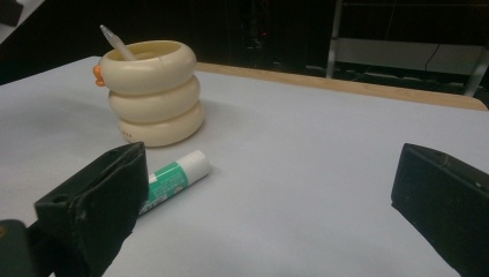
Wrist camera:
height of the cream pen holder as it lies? about 9.8 cm
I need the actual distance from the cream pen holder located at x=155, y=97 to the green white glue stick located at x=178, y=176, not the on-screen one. about 8.7 cm
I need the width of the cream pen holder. about 9.4 cm
